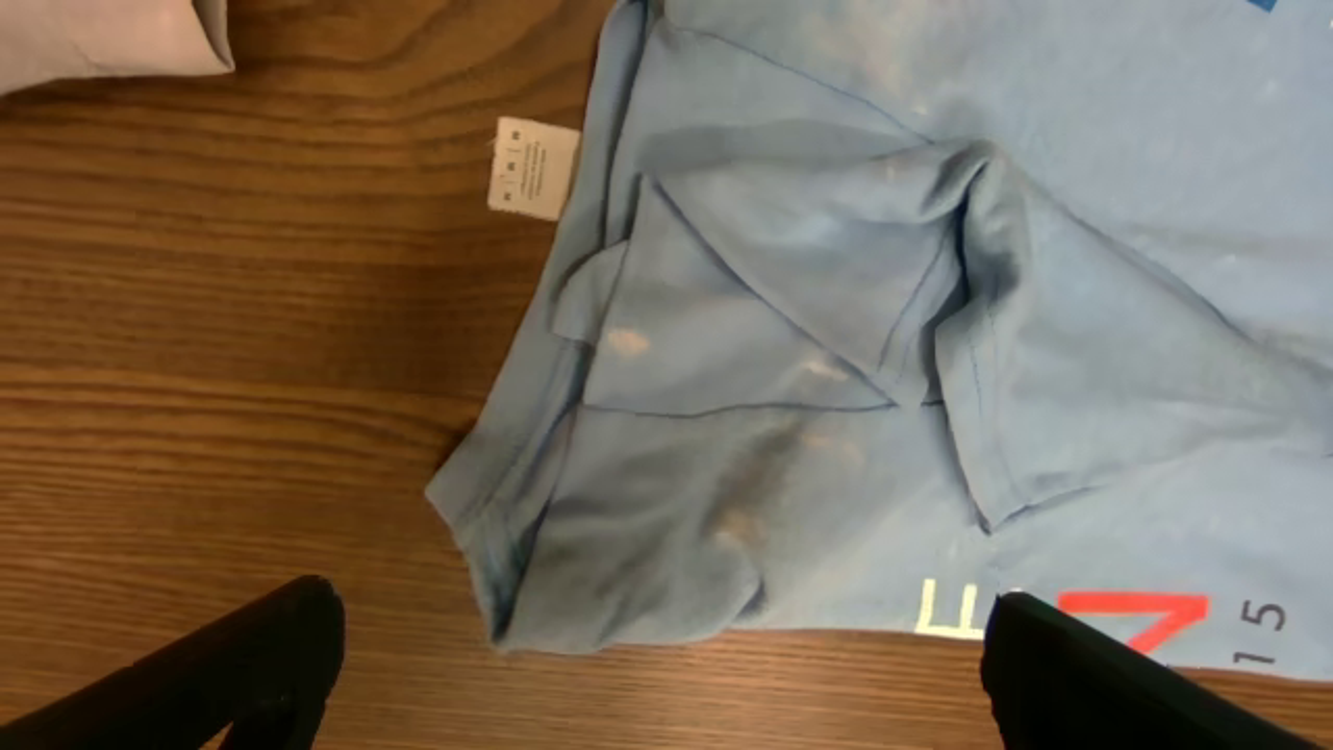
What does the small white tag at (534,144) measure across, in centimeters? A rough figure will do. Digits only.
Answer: 2
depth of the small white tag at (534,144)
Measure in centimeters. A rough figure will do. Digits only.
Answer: 20
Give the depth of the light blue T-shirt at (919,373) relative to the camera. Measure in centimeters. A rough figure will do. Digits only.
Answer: 19
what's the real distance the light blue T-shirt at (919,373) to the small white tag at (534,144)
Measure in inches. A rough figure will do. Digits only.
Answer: 5
